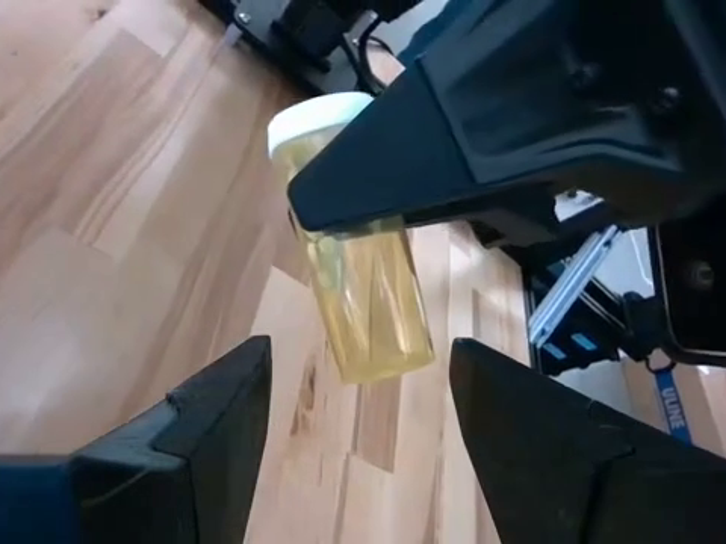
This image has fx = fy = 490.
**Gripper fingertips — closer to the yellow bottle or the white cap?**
yellow bottle

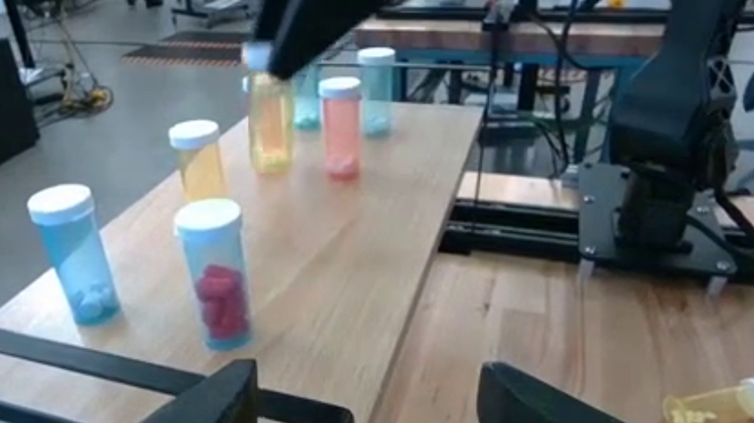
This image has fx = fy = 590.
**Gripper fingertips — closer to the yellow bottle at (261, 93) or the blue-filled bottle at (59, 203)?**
blue-filled bottle

